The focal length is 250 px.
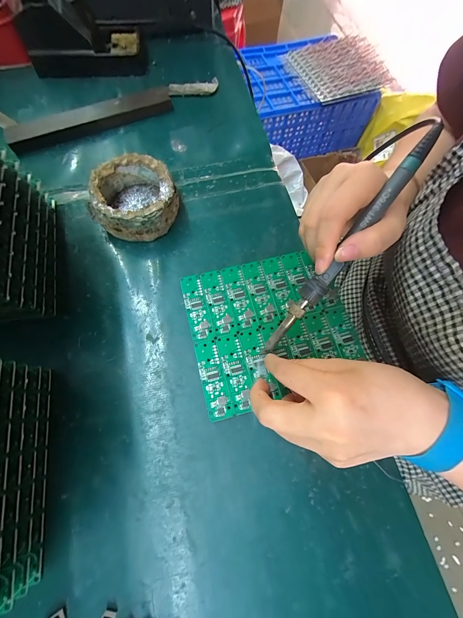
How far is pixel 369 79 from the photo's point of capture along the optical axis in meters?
0.859

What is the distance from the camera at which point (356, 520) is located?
19.3 centimetres

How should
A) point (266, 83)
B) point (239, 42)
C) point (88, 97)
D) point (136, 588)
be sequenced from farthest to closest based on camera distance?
1. point (239, 42)
2. point (266, 83)
3. point (88, 97)
4. point (136, 588)

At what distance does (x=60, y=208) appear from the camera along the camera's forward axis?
0.939 ft

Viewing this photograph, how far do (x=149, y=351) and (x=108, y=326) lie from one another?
4.9 centimetres

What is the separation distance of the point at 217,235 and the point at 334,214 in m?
0.141

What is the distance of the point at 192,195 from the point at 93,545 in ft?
1.111

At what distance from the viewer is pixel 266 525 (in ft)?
0.626

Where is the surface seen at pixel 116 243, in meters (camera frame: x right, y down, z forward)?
(-0.128, -0.074, 0.274)

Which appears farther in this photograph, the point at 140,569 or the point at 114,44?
the point at 114,44

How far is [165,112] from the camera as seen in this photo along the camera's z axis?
1.123 ft

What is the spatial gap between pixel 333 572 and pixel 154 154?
0.455 m

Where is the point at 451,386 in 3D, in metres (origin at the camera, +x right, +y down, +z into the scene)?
(0.154, 0.054, 0.172)

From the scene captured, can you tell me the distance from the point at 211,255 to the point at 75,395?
18.8cm

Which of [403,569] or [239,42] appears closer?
[403,569]

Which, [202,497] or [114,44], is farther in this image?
[114,44]

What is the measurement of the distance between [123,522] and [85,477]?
0.046 metres

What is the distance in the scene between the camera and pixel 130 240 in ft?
0.891

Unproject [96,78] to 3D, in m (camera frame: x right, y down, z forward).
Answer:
(-0.197, -0.336, 0.358)

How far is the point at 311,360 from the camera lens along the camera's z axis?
0.197m

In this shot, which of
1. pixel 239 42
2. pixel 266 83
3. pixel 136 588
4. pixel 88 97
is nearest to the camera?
pixel 136 588

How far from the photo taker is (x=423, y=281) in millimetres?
189

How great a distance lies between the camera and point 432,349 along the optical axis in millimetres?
186
